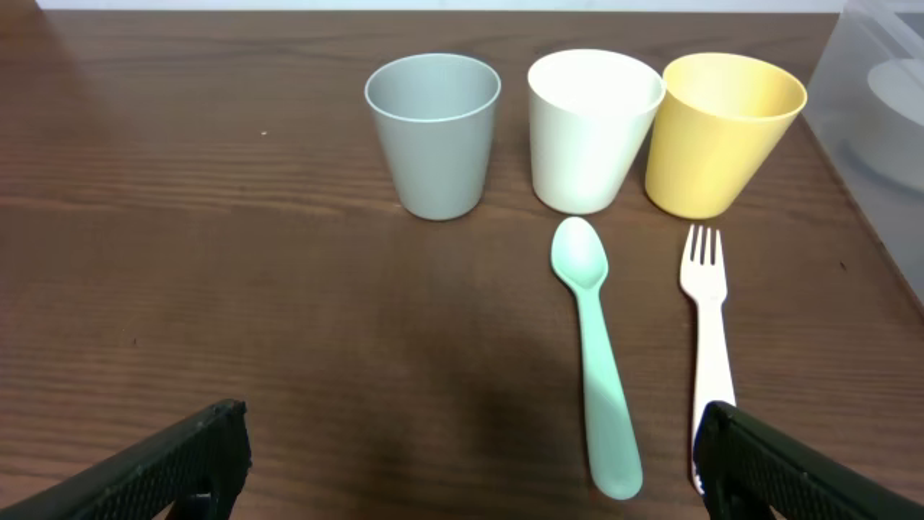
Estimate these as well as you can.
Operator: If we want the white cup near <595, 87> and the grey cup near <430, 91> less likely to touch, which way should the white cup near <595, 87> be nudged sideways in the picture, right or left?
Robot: right
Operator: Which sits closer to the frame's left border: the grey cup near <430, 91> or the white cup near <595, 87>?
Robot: the grey cup
